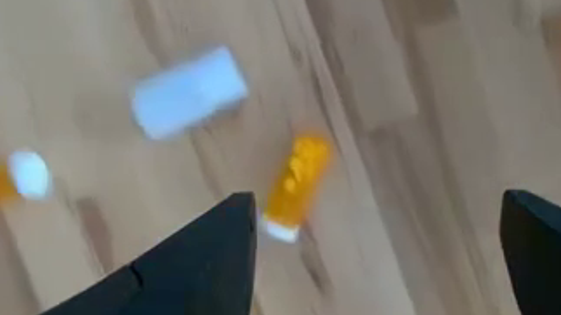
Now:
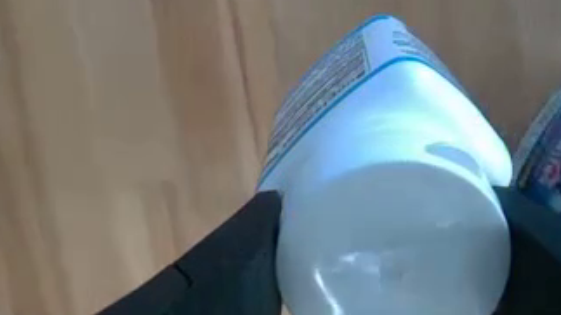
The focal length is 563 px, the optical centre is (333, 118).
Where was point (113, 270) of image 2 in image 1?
hidden
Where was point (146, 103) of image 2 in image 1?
[550, 135]
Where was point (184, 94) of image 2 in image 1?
out of view
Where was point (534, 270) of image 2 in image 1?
on the gripper
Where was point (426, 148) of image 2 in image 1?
out of view
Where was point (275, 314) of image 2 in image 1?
on the gripper
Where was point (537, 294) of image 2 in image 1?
on the gripper
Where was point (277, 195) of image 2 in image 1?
on the gripper
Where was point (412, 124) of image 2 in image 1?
out of view
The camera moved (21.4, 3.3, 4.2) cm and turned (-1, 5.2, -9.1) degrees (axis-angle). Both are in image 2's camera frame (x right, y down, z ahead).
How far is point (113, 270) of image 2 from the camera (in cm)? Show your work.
In image 1: hidden, so can't triangulate
Estimated depth ≈ 33.9 cm
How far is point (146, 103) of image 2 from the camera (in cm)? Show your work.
In image 1: (550, 135)
Lens distortion: small
With the camera's turn undone = (550, 135) rotated by (1, -5.2, 9.1) degrees = (489, 154)
Parallax in x = 489 − 146 = 343 px
Pixels from centre = 489 − 333 = 156 px
Depth = (focal length × move right − pixels from centre × move ahead) / parallax = (563 × 21.4 − 156 × 4.2) / 343 = (12048.2 − 655.2) / 343 = 11393 / 343 = 33.2 cm
